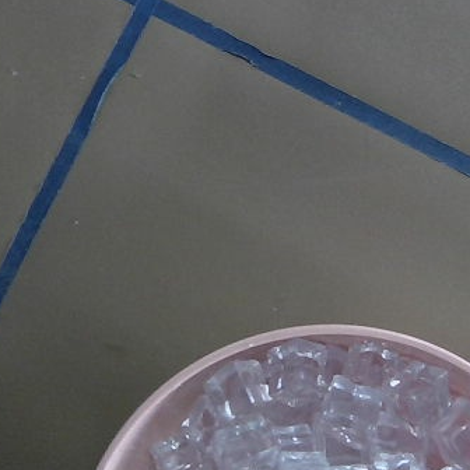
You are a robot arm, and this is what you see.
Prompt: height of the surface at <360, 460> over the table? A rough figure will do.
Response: 6 cm

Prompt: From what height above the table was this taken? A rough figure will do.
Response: 35 cm

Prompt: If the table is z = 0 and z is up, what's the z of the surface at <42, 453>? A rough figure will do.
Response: 0 cm

